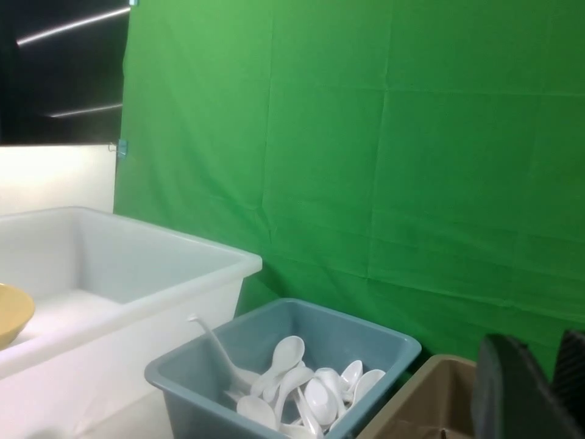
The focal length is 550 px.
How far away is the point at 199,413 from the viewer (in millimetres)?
554

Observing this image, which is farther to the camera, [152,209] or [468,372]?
[152,209]

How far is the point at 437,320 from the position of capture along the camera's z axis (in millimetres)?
710

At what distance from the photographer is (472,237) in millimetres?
673

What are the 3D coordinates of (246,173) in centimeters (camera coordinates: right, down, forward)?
(-7.0, -7.1, 86.1)

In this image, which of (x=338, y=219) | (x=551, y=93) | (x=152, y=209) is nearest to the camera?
(x=551, y=93)

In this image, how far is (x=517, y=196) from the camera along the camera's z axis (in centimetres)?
63.7

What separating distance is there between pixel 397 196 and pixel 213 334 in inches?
11.56

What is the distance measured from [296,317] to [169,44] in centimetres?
48.5

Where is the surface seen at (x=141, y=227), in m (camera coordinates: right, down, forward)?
(-0.242, 0.013, 0.915)

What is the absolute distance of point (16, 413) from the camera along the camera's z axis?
533mm

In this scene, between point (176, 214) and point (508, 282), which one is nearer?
point (508, 282)

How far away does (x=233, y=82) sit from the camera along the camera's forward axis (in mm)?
858

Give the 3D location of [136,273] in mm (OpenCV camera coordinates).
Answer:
(-256, 89, 938)

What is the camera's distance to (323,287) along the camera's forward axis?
80.2 cm

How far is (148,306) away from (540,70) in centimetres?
51.6

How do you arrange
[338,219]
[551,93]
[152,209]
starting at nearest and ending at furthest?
[551,93]
[338,219]
[152,209]

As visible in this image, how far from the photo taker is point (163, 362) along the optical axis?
62.3 centimetres

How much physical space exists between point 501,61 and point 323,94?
0.795 feet

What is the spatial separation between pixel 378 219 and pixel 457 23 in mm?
264

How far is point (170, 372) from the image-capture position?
0.631 m

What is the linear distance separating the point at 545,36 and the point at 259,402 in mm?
532
